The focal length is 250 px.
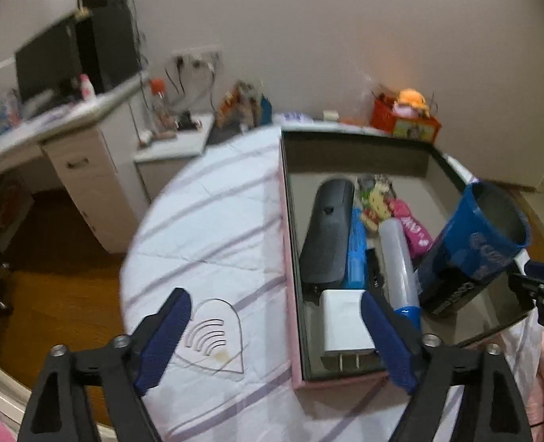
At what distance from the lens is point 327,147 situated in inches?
12.48

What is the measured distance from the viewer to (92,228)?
0.944 m

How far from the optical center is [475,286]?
5.17 inches

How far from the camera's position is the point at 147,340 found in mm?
67

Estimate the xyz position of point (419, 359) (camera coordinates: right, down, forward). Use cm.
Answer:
(4.8, 4.5, 6.0)

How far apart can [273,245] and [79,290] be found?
1.227m

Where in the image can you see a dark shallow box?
[289,217]

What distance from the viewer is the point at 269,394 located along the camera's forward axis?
0.484ft

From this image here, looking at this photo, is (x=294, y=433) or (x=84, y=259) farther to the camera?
(x=84, y=259)

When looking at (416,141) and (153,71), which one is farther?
(153,71)

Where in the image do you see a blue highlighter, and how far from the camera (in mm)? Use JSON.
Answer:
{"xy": [357, 253], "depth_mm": 212}

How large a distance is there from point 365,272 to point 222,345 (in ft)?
0.444

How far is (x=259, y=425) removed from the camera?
5.09 inches

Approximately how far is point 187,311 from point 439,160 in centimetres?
36.8

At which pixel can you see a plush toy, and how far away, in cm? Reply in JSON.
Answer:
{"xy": [412, 99], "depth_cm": 97.1}

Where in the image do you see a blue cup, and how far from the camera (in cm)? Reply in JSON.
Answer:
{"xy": [475, 241], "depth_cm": 11.7}

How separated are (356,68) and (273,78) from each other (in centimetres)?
42.2

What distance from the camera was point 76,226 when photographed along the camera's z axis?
119.9 cm

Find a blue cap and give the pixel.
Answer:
(410, 316)

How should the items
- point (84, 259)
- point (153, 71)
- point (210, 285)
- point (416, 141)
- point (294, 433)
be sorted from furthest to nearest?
point (84, 259) > point (153, 71) > point (416, 141) > point (210, 285) > point (294, 433)

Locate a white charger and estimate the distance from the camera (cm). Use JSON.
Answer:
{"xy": [345, 325], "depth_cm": 16.2}

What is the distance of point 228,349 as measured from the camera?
17.3cm

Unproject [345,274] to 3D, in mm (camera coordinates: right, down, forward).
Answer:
(62, 45, 198)
